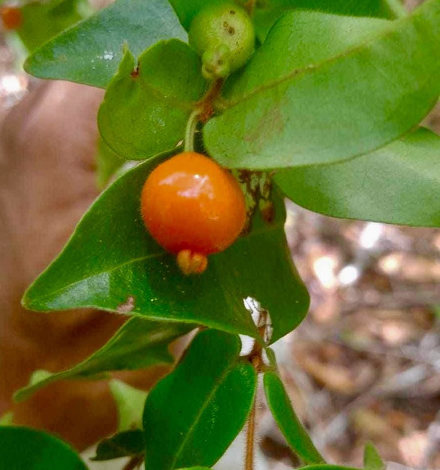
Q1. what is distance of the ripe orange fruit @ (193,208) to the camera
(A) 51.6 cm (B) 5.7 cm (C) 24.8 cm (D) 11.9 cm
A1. (D) 11.9 cm

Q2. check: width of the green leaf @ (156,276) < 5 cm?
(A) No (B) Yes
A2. (B) Yes

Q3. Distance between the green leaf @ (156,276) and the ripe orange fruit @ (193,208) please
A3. 1.4 cm.

